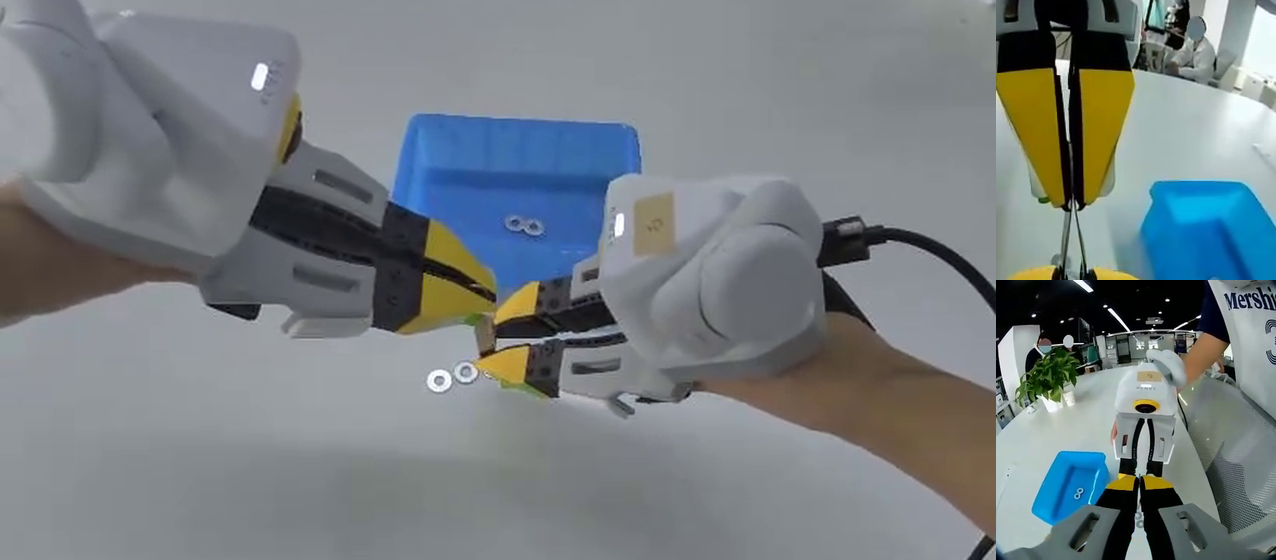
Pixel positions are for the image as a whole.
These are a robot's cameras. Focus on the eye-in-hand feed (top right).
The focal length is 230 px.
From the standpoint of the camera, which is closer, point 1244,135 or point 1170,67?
point 1244,135

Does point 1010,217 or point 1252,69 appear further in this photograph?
point 1252,69

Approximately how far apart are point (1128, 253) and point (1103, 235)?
2.7cm

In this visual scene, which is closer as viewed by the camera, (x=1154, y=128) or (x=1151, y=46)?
(x=1154, y=128)

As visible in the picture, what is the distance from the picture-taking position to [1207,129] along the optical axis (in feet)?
1.584

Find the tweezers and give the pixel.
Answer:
(1082, 247)

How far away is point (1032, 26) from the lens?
0.261 ft

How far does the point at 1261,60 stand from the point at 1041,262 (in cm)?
533.6

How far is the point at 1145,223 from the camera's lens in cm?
19.4

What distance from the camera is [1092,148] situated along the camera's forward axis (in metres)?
0.072

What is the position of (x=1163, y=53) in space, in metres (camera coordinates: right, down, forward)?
(0.312, -0.871, 2.246)

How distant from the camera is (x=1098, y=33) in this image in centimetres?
8.9

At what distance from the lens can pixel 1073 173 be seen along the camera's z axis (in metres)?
0.074

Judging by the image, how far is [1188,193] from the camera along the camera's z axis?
0.200 m

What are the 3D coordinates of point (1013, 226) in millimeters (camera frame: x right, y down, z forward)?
(-100, 73, 164)

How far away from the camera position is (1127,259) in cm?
17.3

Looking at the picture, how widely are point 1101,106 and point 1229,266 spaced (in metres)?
0.207
